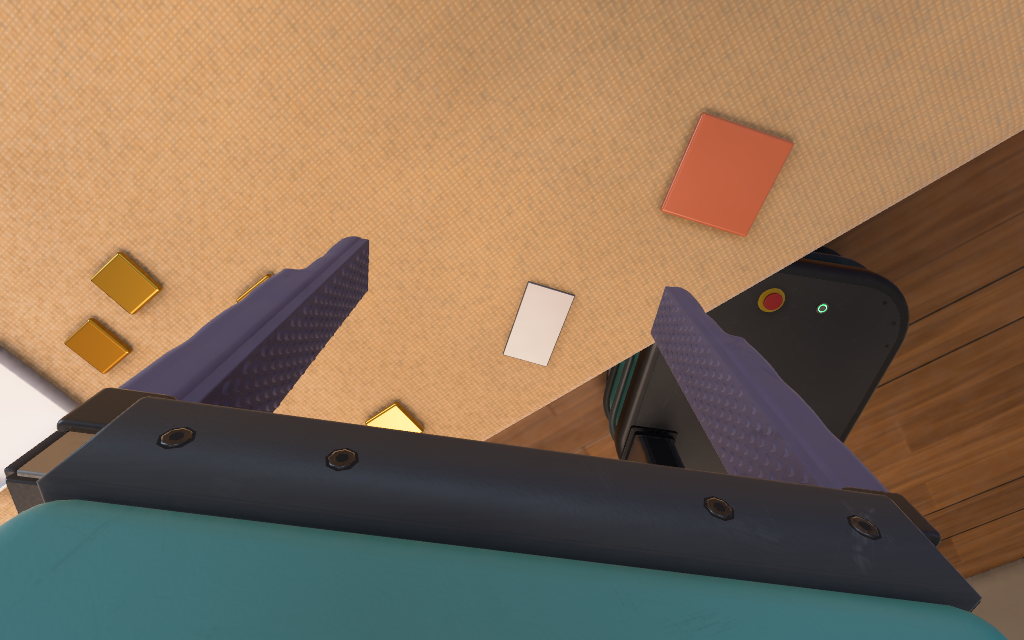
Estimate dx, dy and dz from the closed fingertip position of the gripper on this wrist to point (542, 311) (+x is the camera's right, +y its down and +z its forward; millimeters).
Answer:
(23, 7, 174)

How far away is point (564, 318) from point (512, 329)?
44 mm

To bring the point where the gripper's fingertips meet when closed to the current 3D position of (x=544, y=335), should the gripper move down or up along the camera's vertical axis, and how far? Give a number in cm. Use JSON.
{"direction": "down", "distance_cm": 2.7}

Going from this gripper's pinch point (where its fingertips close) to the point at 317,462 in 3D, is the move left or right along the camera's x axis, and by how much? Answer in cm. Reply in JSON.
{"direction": "left", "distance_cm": 3.0}

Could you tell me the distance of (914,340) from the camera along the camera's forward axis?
47.12 inches

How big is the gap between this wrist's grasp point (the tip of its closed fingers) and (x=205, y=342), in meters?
0.123

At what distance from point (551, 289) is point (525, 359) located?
0.221 ft

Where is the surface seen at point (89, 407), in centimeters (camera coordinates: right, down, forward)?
(-7.6, 1.6, 8.4)

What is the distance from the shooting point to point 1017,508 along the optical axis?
144.0cm

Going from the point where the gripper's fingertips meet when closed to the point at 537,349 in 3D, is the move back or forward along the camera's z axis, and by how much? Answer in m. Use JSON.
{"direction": "forward", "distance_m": 0.190}

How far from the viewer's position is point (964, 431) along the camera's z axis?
1318mm

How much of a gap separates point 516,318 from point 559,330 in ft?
0.122

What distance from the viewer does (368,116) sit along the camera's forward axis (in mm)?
323

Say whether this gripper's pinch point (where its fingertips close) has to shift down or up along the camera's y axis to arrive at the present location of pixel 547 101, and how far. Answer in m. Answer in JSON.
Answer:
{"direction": "up", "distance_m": 0.134}

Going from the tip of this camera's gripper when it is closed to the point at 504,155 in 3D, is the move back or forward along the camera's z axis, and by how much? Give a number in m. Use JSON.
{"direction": "forward", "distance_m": 0.125}

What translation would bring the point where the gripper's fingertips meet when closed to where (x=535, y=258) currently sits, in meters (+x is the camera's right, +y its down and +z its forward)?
(0.017, -0.034, 0.158)

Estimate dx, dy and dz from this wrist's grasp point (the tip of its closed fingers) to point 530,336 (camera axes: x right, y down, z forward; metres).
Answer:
(0.014, 0.028, 0.184)

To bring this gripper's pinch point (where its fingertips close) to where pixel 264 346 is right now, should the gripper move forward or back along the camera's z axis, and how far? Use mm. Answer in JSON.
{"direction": "back", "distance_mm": 91}

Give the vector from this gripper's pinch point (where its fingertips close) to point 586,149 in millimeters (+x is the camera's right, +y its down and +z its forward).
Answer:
(51, -106, 123)

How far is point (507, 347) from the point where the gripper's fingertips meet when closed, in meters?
0.193
